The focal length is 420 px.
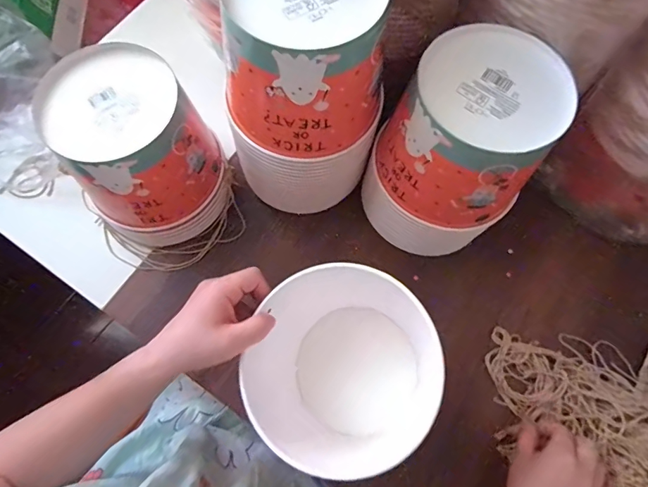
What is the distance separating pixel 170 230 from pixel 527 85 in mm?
418

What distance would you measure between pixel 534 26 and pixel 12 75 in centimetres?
62.2

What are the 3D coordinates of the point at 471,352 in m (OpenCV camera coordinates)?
(0.173, 0.128, 0.513)

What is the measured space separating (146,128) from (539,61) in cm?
34.8

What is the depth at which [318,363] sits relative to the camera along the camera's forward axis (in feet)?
1.583

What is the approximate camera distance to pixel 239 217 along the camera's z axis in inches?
21.13

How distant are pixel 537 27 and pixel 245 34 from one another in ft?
0.825

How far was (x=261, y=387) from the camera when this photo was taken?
48.4 cm

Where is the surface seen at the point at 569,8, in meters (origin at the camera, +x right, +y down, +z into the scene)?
(0.196, -0.188, 0.335)

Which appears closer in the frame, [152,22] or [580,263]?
[580,263]

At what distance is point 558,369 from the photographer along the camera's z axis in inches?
19.29

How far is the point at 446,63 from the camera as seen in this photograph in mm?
359

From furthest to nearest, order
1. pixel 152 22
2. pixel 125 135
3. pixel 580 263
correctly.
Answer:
pixel 152 22 → pixel 580 263 → pixel 125 135

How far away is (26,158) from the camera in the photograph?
519 millimetres

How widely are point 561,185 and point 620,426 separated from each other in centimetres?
28.5

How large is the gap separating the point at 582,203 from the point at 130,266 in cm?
57.8

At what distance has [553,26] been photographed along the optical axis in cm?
35.3

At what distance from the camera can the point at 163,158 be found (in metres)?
0.389

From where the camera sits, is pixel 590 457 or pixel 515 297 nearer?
pixel 590 457

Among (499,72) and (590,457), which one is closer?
(499,72)

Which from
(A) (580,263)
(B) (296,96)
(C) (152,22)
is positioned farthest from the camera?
(C) (152,22)

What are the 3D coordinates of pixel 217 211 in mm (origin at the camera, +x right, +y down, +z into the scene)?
(-135, -42, 534)

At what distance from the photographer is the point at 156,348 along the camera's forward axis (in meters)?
0.353
